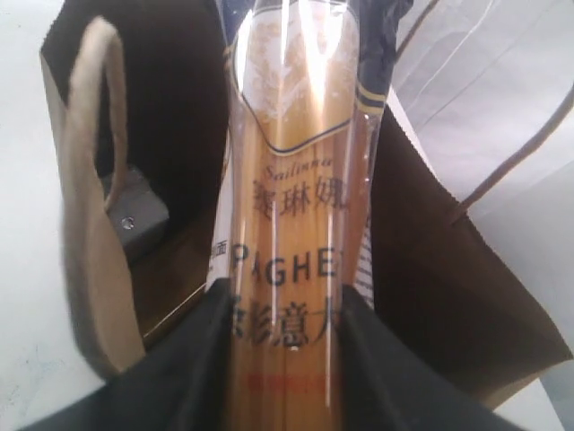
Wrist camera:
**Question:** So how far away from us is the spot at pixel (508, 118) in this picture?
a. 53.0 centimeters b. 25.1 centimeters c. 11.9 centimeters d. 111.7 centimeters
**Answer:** a

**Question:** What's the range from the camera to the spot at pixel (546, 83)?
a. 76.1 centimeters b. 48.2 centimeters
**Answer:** b

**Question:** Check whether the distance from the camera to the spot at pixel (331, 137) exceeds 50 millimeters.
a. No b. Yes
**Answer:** b

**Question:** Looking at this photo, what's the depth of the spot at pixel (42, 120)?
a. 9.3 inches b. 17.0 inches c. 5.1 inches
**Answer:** b

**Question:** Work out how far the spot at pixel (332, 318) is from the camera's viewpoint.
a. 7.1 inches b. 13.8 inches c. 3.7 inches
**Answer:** c

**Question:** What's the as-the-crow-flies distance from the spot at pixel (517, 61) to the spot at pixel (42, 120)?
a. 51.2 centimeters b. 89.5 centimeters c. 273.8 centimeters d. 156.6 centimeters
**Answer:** a

